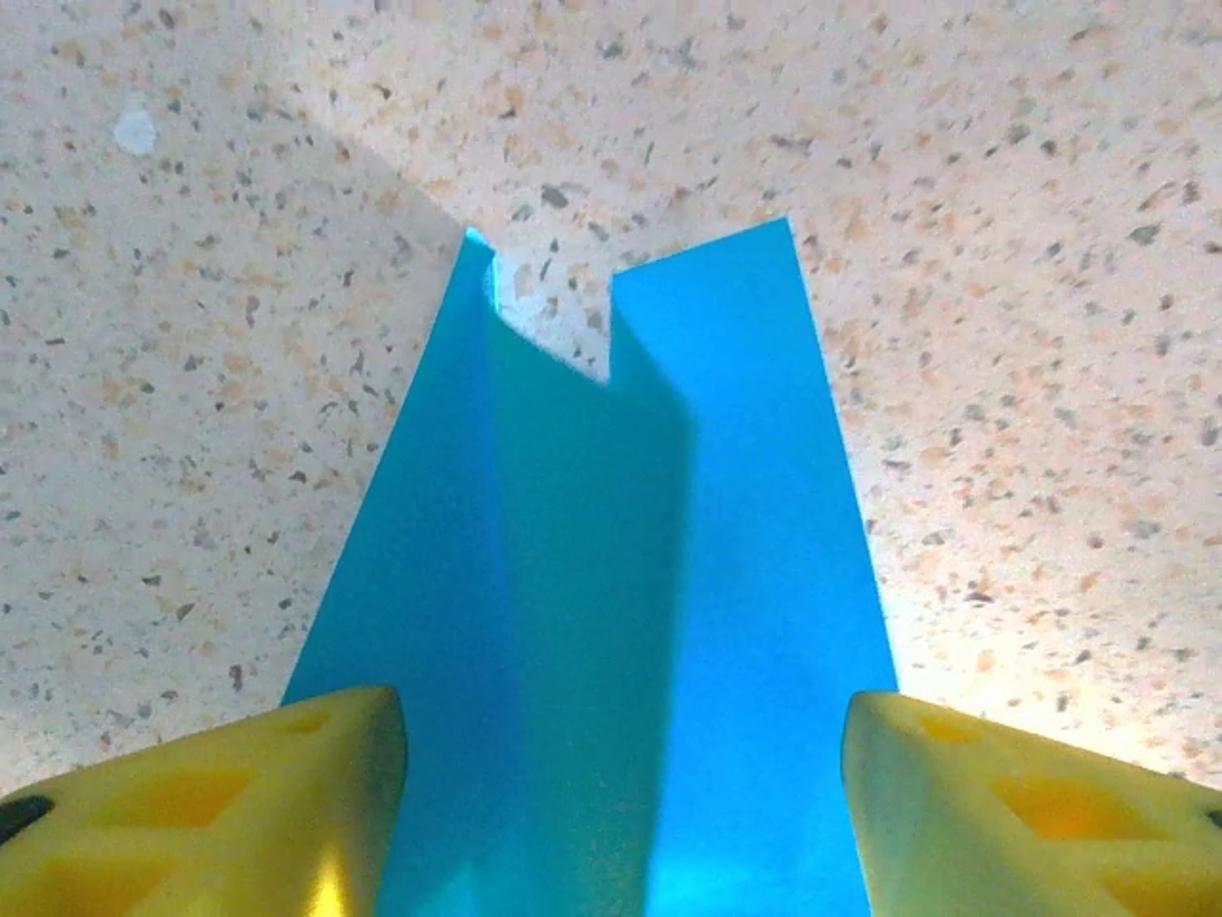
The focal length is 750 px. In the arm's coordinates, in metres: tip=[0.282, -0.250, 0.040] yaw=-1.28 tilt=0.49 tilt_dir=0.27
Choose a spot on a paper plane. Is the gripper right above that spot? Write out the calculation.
Paper plane: at (629, 574)
Going straight down, the gripper lands at: (620, 668)
Error right in the picture: about 0.001 m
Error up in the picture: about 0.015 m
Picture right, in the arm's axes = (cos(yaw), sin(yaw)) = (cos(-1.28), sin(-1.28)) = (0.287, -0.958)
Picture up, in the arm's axes = (-sin(yaw), cos(yaw)) = (0.958, 0.287)
Move = error right * picture right + error up * picture up = 0.001 * (0.287, -0.958) + 0.015 * (0.958, 0.287) = (0.015, 0.003) m
Target = tip + move = (0.282, -0.250) + (0.015, 0.003) = (0.297, -0.247) m
Length of the move = sqrt(0.015^2 + 0.003^2) = 0.015 m
Lined up (within 0.02 m)? 0.015 < 0.02, so yes
